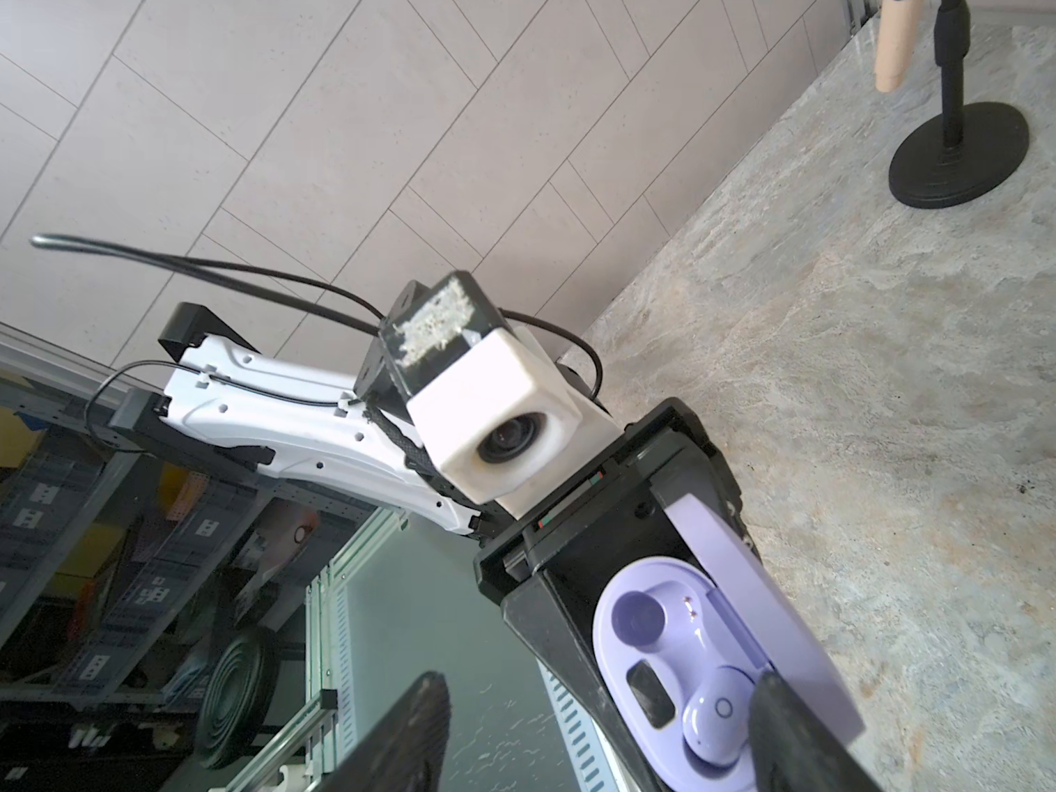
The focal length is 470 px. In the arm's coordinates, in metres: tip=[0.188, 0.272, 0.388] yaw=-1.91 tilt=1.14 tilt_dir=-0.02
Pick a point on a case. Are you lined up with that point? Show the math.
Case: pixel (666, 638)
Spot straight below the gripper: (669, 713)
Offset right in the picture ≈ 0.000 m
Offset up in the picture ≈ 0.017 m
Picture right, in the arm's axes = (cos(yaw), sin(yaw)) = (cos(-1.91), sin(-1.91)) = (-0.333, -0.943)
Picture up, in the arm's axes = (-sin(yaw), cos(yaw)) = (0.943, -0.333)
Move = offset right · picture right + offset up · picture up = 0.000 · (-0.333, -0.943) + 0.017 · (0.943, -0.333) = (0.016, -0.006) m
Target = tip + move = (0.188, 0.272) + (0.016, -0.006) = (0.204, 0.266) m
Length of the move = √(0.016² + (-0.006)²) = 0.017 m
Lined up (within 0.02 m)? 0.017 < 0.02, so yes
